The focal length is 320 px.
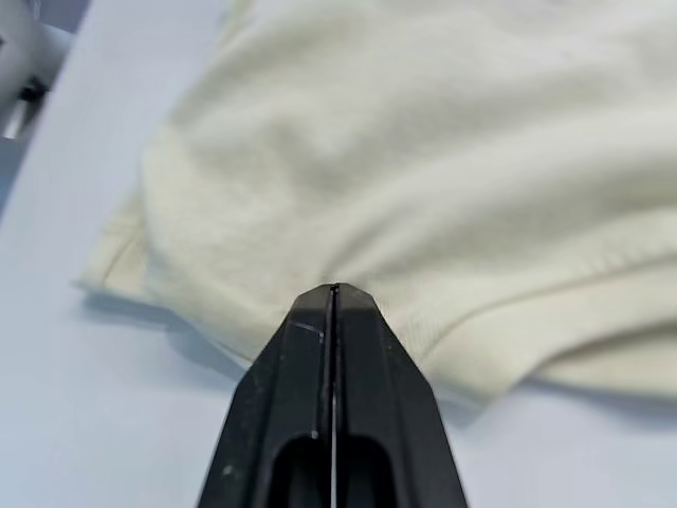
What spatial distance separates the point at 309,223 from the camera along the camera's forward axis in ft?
0.329

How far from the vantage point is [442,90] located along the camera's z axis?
0.106m

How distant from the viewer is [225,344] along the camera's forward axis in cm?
8.9

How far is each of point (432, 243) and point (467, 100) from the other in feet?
0.167

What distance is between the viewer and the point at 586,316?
0.089 meters

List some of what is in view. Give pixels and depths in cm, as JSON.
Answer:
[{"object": "folded hem", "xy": [571, 312], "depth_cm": 9.0}]

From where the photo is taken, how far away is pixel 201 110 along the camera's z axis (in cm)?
11.1

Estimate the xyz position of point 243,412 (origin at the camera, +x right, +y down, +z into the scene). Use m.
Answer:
(-0.017, 0.026, 0.059)

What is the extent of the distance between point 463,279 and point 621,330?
0.145 ft

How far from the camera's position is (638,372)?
0.087 m

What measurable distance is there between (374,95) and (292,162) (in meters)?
0.036

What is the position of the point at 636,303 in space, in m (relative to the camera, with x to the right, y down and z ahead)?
(0.084, 0.009, 0.090)

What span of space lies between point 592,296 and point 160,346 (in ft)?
0.404

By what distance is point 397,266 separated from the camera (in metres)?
0.095

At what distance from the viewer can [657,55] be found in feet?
0.374
